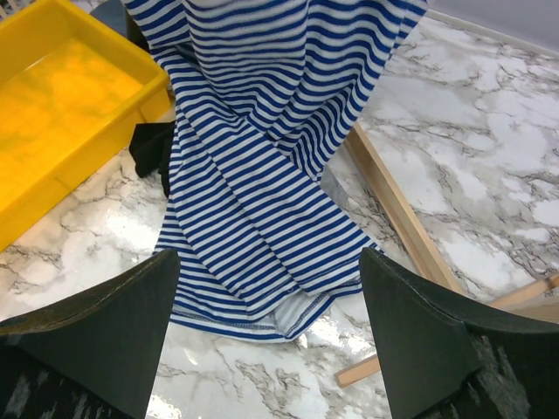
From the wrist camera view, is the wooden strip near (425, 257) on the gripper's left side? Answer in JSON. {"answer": false}
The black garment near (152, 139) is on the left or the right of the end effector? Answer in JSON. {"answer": "left"}
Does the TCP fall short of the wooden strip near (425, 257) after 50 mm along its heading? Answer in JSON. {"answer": true}
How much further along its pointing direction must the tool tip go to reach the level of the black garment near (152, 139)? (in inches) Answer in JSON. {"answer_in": 9.4}
